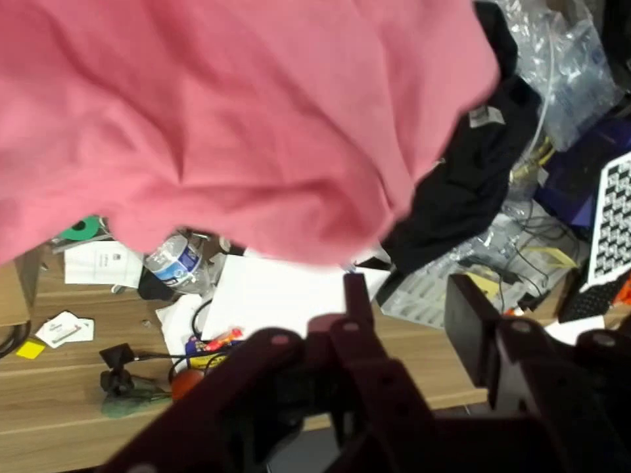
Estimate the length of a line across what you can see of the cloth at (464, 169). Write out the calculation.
Physical size: about 32.4 cm
Edge pixels: (427, 263), (515, 46)
Apparent size = sqrt((515 - 427)^2 + (263 - 46)^2) = 234 px
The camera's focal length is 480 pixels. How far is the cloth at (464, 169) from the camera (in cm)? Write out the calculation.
Depth = focal length * physical size / apparent size = 480 * 32.4 / 234 = 66.5 cm
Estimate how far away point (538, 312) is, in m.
1.023
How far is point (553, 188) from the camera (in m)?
0.783
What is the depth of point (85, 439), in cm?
95.7
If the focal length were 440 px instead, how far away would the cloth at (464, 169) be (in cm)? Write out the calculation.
Depth = focal length * physical size / apparent size = 440 * 32.4 / 234 = 60.9 cm
